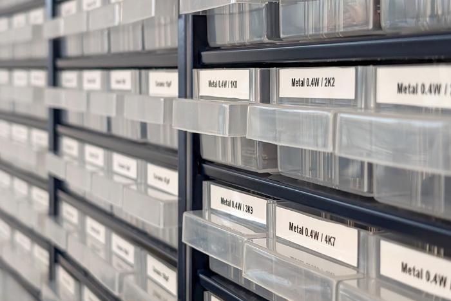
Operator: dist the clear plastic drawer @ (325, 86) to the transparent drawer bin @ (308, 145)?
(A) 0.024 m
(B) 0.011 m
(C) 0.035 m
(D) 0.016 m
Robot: C
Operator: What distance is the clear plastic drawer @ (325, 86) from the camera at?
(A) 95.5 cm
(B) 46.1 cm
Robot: B
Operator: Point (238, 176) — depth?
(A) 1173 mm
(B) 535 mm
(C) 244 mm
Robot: B
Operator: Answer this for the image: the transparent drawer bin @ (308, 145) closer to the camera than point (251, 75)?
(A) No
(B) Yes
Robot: B
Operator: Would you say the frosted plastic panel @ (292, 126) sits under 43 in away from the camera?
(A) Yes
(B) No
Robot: A
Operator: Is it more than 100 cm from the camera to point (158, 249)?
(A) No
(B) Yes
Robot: A
